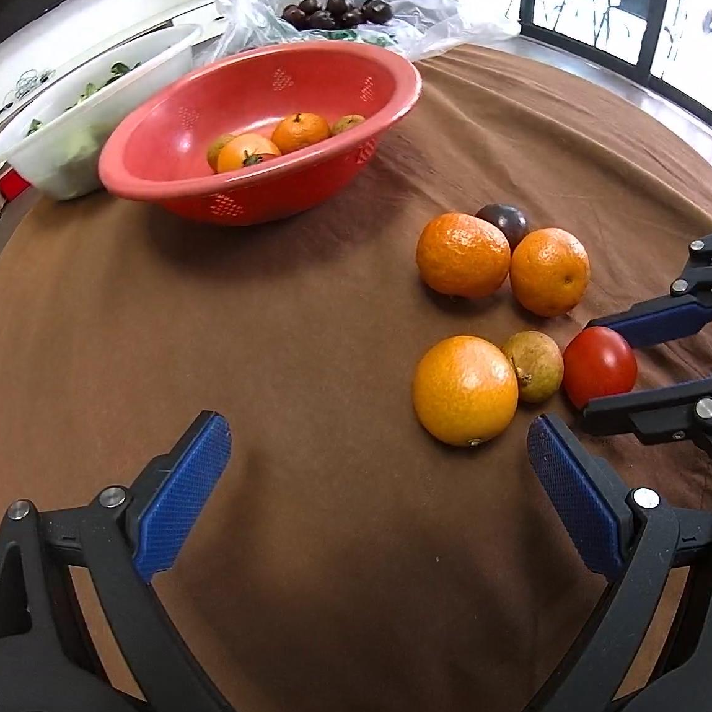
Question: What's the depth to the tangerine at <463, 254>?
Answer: approximately 14 cm

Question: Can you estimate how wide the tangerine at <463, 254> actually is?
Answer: approximately 4 cm

